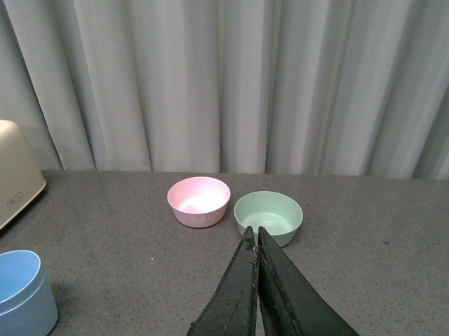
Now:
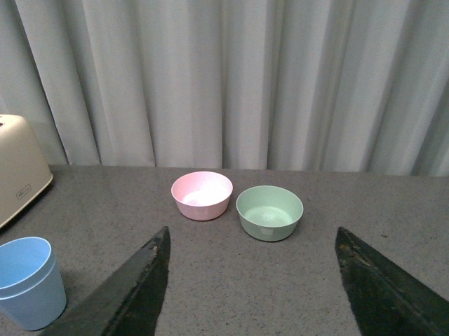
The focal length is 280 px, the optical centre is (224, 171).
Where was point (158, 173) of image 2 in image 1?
[155, 178]
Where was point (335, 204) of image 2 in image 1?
[335, 209]
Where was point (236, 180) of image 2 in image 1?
[233, 185]
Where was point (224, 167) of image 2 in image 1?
[221, 171]
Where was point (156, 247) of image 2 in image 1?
on the gripper
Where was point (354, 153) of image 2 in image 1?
[354, 156]
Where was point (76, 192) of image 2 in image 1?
[70, 198]
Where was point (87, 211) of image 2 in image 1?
[81, 218]
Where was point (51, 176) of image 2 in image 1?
[44, 182]
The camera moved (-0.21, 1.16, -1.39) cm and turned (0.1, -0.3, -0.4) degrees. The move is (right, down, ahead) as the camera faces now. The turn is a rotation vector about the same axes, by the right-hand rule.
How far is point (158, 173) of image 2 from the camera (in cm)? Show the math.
Match in image 1: (155, 178)
Lens distortion: small
Corrected for the turn = (155, 178) rotated by (-0.1, 0.3, 0.4) degrees = (157, 178)
Parallax in y = 178 − 173 = 5 px, too small to triangulate
Depth by eye ≈ 68.3 cm
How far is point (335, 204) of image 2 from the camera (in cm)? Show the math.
Match in image 1: (335, 209)
Lens distortion: small
Corrected for the turn = (335, 209) rotated by (-0.1, 0.3, 0.4) degrees = (336, 210)
Parallax in y = 210 − 204 = 6 px, too small to triangulate
Depth by eye ≈ 57.4 cm
